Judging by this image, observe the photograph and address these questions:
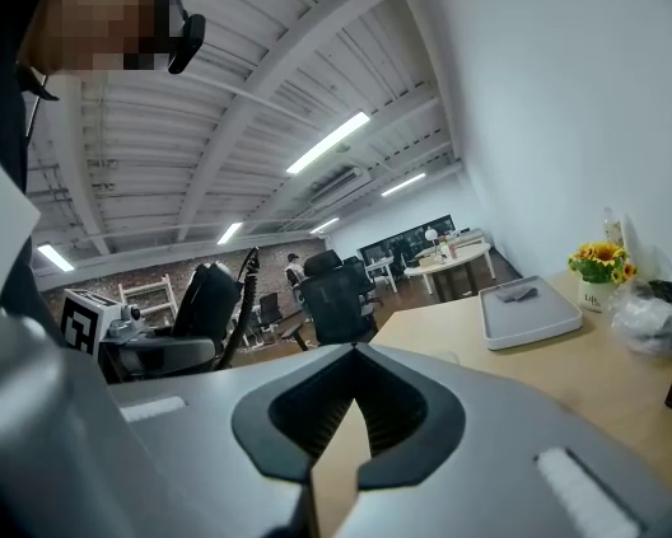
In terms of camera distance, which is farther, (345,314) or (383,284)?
(383,284)

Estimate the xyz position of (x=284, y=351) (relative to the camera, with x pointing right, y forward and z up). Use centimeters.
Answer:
(-92.7, 330.4, -146.6)

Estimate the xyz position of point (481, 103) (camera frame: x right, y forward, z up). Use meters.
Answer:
(1.154, 0.964, 1.342)

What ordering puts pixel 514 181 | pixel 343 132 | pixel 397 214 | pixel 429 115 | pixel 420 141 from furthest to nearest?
pixel 397 214, pixel 420 141, pixel 429 115, pixel 343 132, pixel 514 181

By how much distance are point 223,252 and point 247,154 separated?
2.942 metres

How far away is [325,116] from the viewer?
83.85 inches

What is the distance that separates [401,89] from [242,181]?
2944 mm

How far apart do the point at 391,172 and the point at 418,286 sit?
2.654 meters

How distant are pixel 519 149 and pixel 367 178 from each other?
3.269 metres

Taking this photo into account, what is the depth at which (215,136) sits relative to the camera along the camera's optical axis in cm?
173.4

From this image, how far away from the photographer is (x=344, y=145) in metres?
2.122

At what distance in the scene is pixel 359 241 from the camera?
14.920 feet

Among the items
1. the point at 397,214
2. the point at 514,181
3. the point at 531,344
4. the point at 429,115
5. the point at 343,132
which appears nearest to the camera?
the point at 531,344

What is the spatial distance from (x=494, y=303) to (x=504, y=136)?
1362mm

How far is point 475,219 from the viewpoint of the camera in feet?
11.819

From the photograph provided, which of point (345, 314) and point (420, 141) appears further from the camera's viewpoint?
point (420, 141)

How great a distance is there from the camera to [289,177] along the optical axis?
3525 millimetres

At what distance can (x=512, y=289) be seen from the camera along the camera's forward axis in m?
0.556

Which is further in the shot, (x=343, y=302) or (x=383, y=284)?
(x=383, y=284)

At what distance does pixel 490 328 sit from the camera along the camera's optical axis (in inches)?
17.74

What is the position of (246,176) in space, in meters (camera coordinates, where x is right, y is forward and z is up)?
(-1.587, 3.003, 1.568)

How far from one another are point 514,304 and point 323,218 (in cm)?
444.0

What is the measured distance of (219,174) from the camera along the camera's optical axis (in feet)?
8.821
